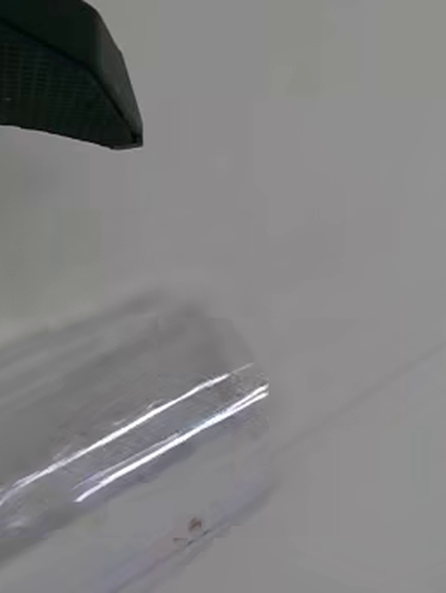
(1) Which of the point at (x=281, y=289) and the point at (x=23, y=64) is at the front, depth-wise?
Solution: The point at (x=23, y=64).
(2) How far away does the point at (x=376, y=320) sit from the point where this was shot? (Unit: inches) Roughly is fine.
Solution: Approximately 10 inches.
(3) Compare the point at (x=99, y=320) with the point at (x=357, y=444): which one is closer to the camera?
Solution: The point at (x=99, y=320).
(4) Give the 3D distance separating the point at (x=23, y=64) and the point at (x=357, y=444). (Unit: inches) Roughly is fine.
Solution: Approximately 9 inches.
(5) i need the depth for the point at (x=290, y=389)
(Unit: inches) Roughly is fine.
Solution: Approximately 10 inches.
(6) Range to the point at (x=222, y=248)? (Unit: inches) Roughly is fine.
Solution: Approximately 9 inches.
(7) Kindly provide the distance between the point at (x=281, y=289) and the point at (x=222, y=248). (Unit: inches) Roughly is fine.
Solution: Approximately 1 inch.
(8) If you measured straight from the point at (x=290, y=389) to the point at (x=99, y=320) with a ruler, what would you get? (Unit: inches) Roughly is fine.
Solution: Approximately 3 inches.
